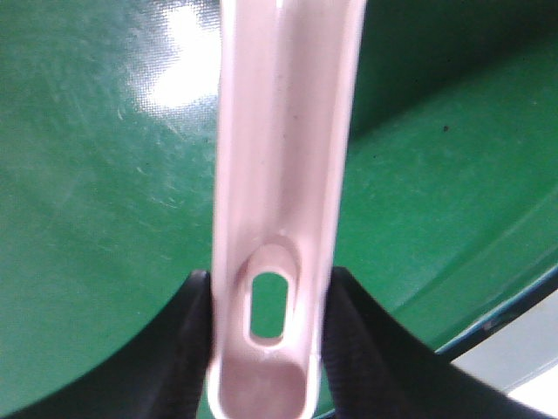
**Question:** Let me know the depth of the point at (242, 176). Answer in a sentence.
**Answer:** From the viewpoint of this photo, the point at (242, 176) is 116 mm away.

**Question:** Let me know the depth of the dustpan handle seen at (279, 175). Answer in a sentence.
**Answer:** From the viewpoint of this photo, the dustpan handle seen at (279, 175) is 120 mm away.

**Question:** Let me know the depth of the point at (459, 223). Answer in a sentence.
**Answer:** From the viewpoint of this photo, the point at (459, 223) is 202 mm away.

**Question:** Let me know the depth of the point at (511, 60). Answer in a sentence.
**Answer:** From the viewpoint of this photo, the point at (511, 60) is 159 mm away.

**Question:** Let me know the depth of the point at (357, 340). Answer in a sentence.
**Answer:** From the viewpoint of this photo, the point at (357, 340) is 87 mm away.

